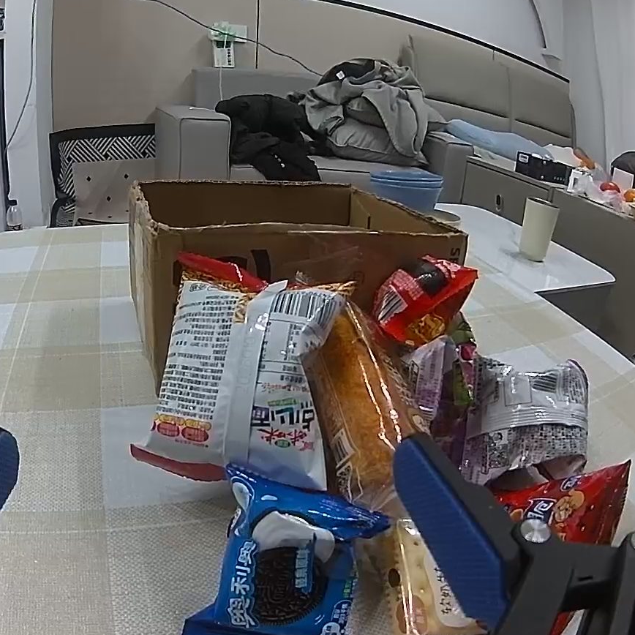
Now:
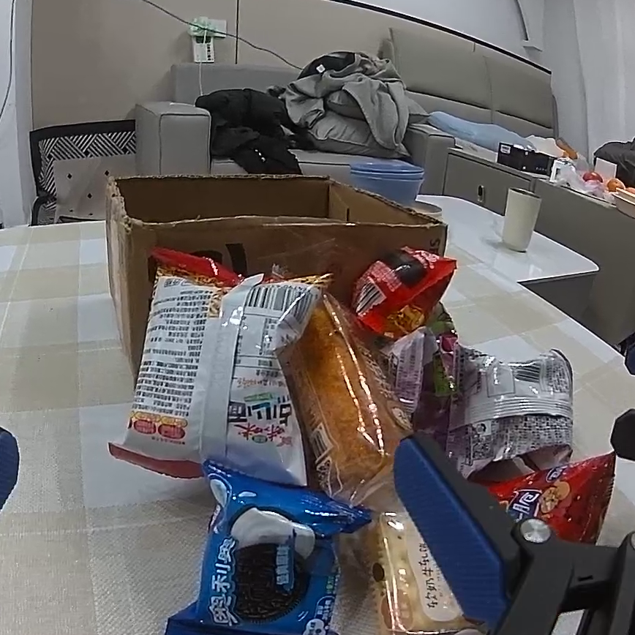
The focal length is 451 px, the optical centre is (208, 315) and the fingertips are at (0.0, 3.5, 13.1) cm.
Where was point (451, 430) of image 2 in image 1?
[469, 439]
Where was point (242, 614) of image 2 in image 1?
[260, 616]
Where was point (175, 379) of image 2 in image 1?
[199, 382]
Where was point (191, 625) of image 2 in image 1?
[208, 627]
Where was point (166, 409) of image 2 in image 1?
[190, 412]
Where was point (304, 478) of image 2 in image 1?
[325, 483]
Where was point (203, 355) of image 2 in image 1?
[228, 359]
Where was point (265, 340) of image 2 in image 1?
[290, 346]
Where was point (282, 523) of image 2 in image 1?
[303, 527]
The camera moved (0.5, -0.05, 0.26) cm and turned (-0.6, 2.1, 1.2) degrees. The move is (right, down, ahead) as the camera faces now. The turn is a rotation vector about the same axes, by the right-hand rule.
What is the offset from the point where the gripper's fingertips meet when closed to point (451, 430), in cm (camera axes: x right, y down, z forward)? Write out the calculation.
Same point in image 1: (469, 439)
Lens distortion: too large to triangulate
Depth ≈ 25.6 cm
Right of the camera ≈ 15.9 cm
Down from the camera ≈ 7.5 cm
Offset = (right, down, depth) − fingertips = (15.9, 7.5, 25.6) − (0.0, 3.5, 13.1) = (15.9, 4.0, 12.5) cm
If I closed now, would that point be between the fingertips? no
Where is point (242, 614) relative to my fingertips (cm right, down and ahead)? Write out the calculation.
Same point in image 1: (260, 616)
Lens distortion: too large to triangulate
Depth ≈ 17.2 cm
Right of the camera ≈ 1.5 cm
Down from the camera ≈ 13.6 cm
Offset = (right, down, depth) − fingertips = (1.5, 13.6, 17.2) − (0.0, 3.5, 13.1) = (1.5, 10.1, 4.1) cm
If I closed now, would that point be between the fingertips? no
